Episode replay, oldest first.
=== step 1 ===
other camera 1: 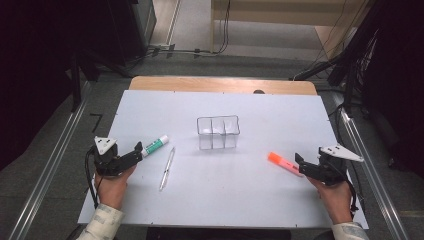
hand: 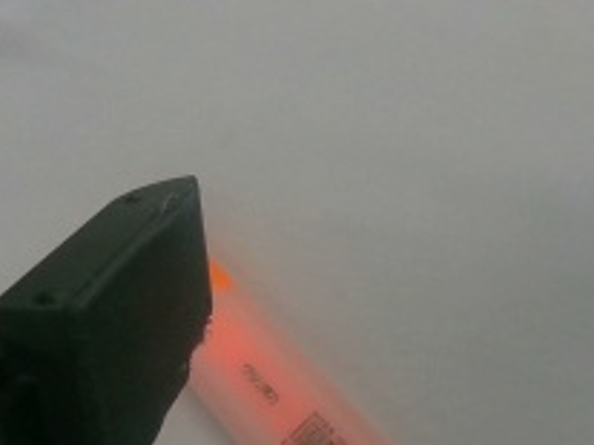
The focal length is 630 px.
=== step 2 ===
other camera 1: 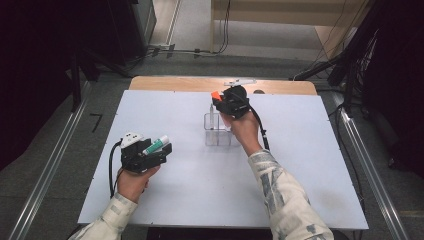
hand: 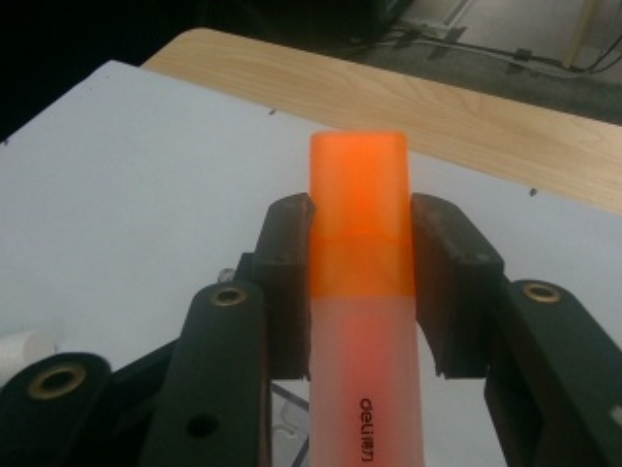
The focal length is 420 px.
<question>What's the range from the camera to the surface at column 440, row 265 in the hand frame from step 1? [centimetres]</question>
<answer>approx. 17.8 centimetres</answer>
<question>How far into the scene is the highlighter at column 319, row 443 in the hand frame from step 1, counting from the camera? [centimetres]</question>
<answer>approx. 14.1 centimetres</answer>
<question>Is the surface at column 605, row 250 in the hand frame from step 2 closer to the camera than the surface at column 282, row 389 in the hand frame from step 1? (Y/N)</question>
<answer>N</answer>
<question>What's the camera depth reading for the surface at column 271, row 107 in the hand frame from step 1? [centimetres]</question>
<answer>approx. 22.4 centimetres</answer>
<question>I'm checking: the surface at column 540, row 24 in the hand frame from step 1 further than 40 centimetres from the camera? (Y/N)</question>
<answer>N</answer>
